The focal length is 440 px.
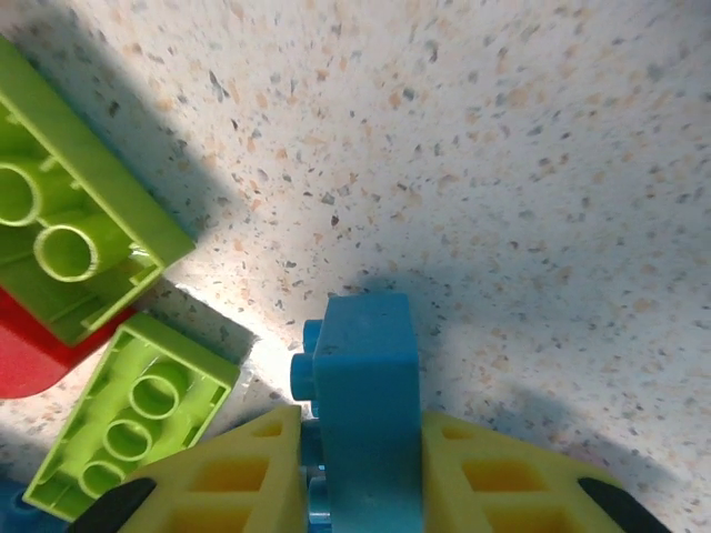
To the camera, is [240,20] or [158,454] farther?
[158,454]

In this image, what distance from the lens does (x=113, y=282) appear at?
0.110 m

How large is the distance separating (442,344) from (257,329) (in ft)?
0.170

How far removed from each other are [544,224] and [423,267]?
0.108ft

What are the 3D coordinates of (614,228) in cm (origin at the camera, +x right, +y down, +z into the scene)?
(6.7, -1.1, 11.2)

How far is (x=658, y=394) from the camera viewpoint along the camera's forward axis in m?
0.126

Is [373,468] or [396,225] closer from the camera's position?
[373,468]

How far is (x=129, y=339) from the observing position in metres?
0.111

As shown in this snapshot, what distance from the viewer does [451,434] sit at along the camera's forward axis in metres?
0.079

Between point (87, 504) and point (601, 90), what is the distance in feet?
0.583

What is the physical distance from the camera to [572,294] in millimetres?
117

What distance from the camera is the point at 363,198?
0.110m

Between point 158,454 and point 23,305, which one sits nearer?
point 23,305

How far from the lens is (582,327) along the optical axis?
120 mm

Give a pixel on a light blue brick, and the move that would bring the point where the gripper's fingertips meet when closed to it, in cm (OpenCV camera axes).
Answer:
(363, 379), offset (0.0, -1.6, -1.8)

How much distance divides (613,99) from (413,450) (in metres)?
0.093

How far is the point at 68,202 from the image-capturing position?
9.7 cm

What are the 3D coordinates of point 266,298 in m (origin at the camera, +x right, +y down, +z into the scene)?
(-0.025, 0.007, 0.118)
